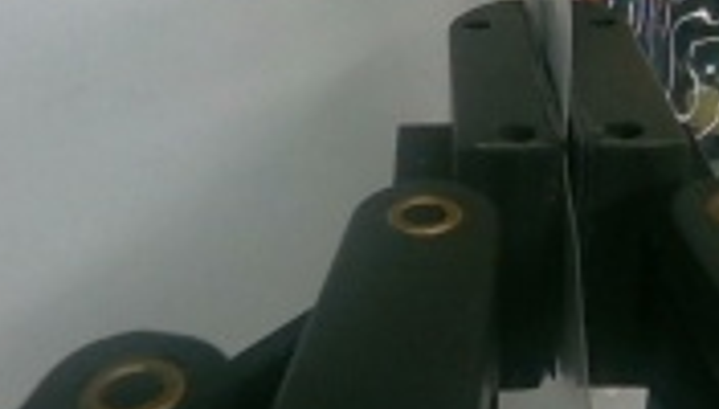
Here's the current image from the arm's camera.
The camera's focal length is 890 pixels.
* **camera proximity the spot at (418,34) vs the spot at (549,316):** spot at (549,316)
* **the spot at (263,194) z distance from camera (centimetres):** 11.5
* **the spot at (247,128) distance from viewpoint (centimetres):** 11.7
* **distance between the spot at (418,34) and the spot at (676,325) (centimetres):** 6.5
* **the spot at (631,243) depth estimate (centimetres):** 8.1
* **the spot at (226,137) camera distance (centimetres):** 11.6
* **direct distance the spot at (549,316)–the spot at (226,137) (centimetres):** 5.0
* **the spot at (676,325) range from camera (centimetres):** 7.4
